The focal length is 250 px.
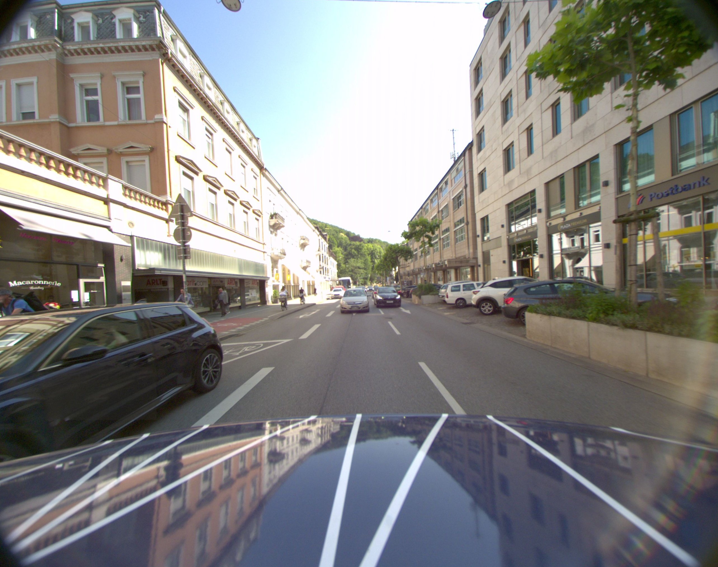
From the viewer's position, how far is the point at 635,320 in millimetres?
4283

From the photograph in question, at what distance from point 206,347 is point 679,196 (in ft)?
57.7

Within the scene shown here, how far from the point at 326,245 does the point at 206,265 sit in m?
60.9

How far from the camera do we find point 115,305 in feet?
34.3

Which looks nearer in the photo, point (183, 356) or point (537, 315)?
point (183, 356)

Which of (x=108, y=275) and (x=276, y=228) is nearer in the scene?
(x=108, y=275)

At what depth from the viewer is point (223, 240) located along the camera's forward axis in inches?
748

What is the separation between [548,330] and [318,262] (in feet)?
185

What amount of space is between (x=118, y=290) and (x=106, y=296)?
1.47 feet

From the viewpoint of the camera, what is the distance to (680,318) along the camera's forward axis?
362 centimetres

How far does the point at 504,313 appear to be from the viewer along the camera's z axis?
8.79 metres

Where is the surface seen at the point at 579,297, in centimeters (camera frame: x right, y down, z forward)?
(517, 33, 593)

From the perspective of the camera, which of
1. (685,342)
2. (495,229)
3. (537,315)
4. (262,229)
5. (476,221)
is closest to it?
(685,342)

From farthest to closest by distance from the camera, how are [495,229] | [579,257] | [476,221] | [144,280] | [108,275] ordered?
[579,257]
[476,221]
[495,229]
[144,280]
[108,275]

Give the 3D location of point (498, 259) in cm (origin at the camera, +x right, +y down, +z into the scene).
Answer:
(1357, -230, 2476)

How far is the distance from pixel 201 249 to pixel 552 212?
23.5m

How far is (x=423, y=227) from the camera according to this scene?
20.1 metres

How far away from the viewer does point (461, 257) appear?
3321 cm

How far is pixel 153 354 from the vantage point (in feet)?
10.4

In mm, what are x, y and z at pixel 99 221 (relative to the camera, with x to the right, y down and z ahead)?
(-10103, -2419, 9956)

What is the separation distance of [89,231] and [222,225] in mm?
9791

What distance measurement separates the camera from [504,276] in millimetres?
23604

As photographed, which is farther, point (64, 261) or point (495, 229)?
point (495, 229)
